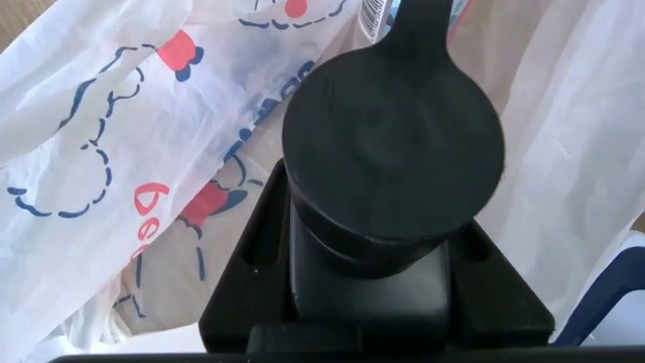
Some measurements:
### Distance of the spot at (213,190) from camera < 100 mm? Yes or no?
no

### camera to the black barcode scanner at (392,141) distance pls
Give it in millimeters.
The depth is 52 mm.

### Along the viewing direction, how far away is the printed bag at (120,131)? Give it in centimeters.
Estimated at 12.9 cm.

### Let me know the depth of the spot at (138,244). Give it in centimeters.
Around 14.6 cm.

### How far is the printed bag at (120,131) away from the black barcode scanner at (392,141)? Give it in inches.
It comes to 4.7 in.

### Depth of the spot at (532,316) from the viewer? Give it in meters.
About 0.067 m.

